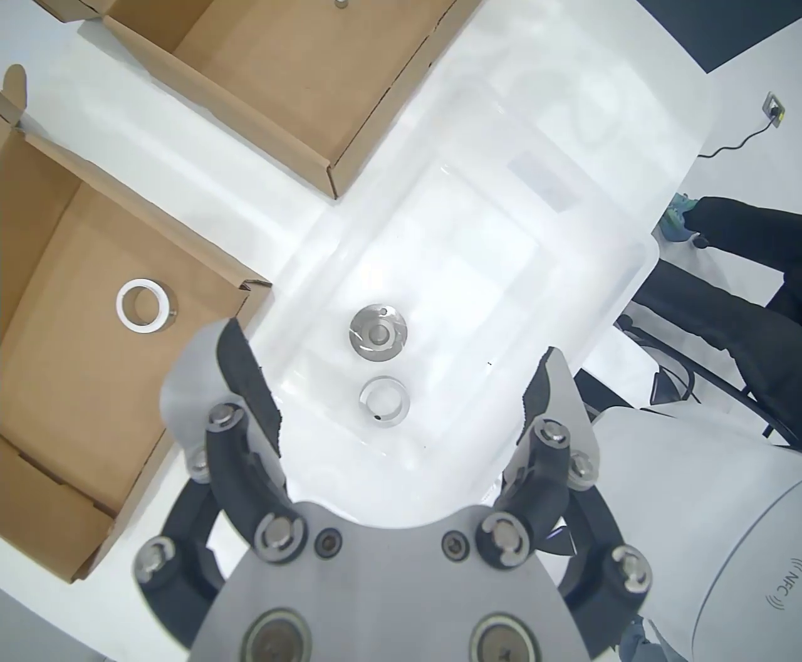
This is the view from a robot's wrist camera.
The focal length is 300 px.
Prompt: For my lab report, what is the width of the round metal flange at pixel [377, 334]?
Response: I'd estimate 0.055 m.

